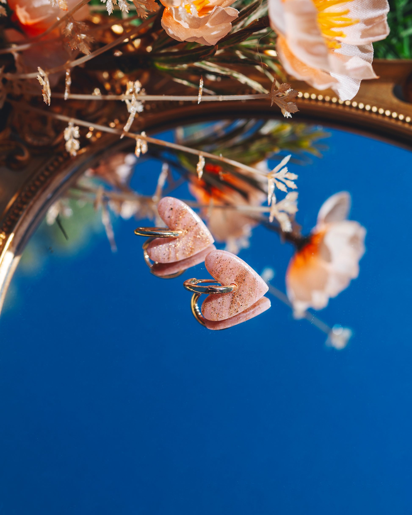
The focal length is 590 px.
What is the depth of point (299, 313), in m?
0.170
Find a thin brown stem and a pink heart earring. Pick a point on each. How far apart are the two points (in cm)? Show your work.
Thin brown stem: pixel (140, 137), depth ≈ 15.6 cm
Pink heart earring: pixel (228, 292), depth ≈ 15.6 cm
Gap in the image plane ≈ 4.7 cm
Depth gap = 15.6 − 15.6 = 0.0 cm
Total distance = √(gap in the image plane² + depth gap²) = √(4.7² + 0.0²) = 4.7 cm
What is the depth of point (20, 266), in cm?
17.1
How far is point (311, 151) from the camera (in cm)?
19.1
